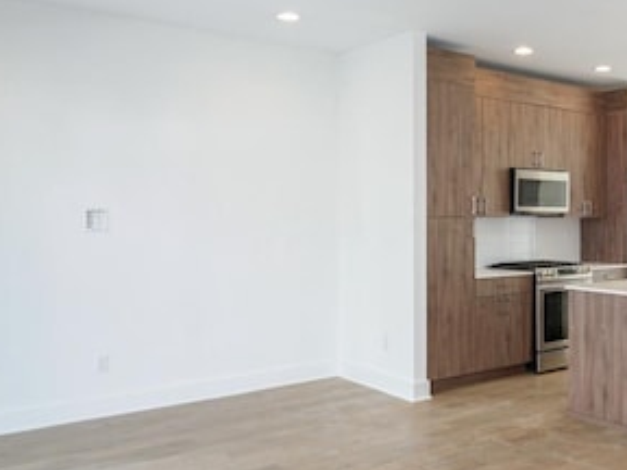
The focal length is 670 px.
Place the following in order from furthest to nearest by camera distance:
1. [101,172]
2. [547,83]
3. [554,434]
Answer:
[547,83] > [101,172] > [554,434]

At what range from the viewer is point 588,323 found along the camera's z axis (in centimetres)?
431

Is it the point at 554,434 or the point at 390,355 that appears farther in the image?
the point at 390,355

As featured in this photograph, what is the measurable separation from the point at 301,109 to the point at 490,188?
5.76 feet

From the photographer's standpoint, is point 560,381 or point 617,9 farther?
point 560,381

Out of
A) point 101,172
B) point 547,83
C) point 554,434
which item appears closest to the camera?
point 554,434

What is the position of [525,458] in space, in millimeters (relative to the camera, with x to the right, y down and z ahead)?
(1216, 1273, 3728)

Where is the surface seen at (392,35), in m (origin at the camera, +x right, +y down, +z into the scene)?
(0.64, -1.56, 5.19)

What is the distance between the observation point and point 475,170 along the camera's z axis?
558 centimetres

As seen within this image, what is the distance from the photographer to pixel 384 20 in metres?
4.77

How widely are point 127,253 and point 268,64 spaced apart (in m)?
1.84

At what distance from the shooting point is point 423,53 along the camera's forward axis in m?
5.04

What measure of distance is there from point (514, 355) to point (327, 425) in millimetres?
1925

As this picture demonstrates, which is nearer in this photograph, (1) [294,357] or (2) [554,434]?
(2) [554,434]

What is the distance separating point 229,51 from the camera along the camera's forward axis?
543 centimetres

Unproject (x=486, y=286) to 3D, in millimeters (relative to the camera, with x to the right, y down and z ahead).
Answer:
(1456, 428, 5484)

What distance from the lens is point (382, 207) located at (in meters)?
5.41

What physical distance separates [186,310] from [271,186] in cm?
117

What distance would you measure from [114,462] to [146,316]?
1264 mm

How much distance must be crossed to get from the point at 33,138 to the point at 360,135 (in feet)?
7.72

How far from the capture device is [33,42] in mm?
4822

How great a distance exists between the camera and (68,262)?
16.2 ft

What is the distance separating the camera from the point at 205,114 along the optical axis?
211 inches
